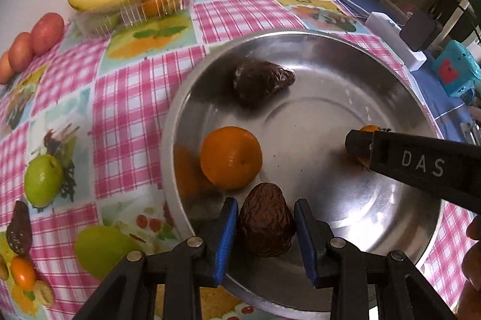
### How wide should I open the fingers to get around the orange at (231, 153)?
I'd estimate 3.8 cm.

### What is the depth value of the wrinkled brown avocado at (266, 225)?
It's roughly 10.5 cm from the lens.

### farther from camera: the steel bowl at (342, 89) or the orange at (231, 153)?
Farther: the steel bowl

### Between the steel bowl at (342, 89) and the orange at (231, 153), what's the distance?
My estimate is 13.8 cm.

